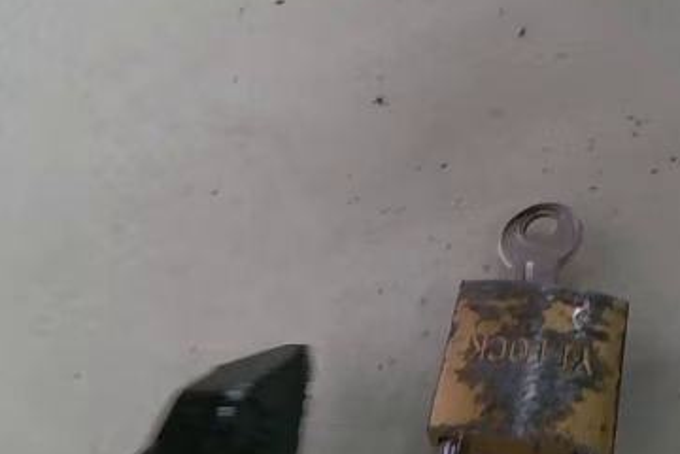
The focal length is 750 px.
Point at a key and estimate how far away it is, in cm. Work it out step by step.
Location: (541, 241)
Endpoints: (508, 224), (568, 259)
Size in the image = √((568 - 508)² + (259 - 224)²) = 69 px
Real size ≈ 1.1 cm
Depth = focal length · real size / size in the image = 750 · 1.1 / 69 = 12.0 cm
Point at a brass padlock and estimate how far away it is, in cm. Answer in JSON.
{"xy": [527, 371], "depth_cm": 9.1}
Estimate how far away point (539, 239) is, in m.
0.110
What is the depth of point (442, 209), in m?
0.116
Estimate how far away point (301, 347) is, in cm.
10.3
